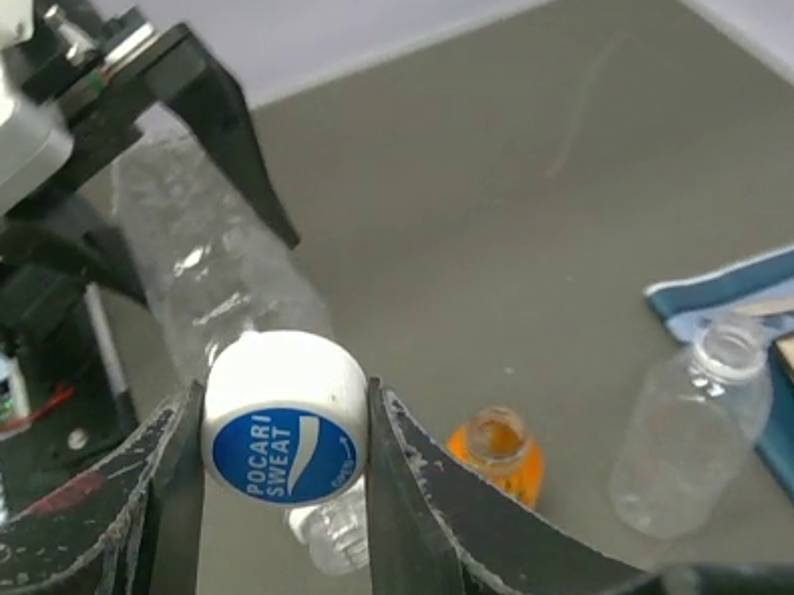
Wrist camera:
[request] Considering only the bottle at <700, 417> and the white cap at <284, 407>, is the bottle at <700, 417> in the background or the foreground?
[reply] the background
[request] Drag the bottle at <700, 417> horizontally toward the nearest side edge of the frame. Which of its sides is at the front, right or left?
[reply] right
[request] Going left to right through the image, is the white cap at <284, 407> the first of the white cap at <284, 407> and the bottle at <700, 417> you would count?
[reply] yes
